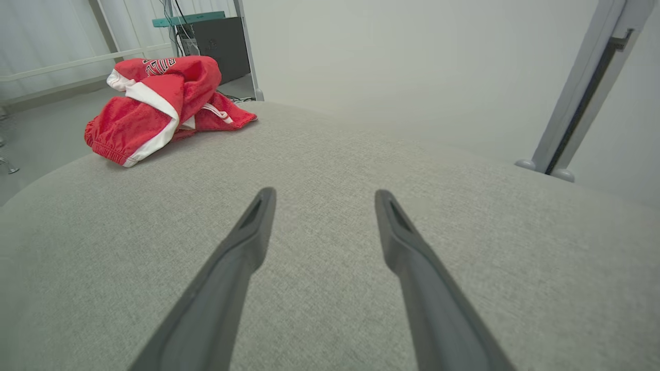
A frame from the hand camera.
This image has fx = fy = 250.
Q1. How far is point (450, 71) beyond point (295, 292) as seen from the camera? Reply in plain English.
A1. Point (450, 71) is farther by 37.6 cm.

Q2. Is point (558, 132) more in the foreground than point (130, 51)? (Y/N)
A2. Y.

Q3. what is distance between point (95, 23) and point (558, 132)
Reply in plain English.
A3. approx 317.0 cm

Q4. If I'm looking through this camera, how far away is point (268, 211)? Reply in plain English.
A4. Close to 9.4 cm.

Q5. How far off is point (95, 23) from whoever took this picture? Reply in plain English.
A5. The depth is 204.8 cm.

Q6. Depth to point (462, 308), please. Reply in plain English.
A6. It's roughly 6.0 cm from the lens.

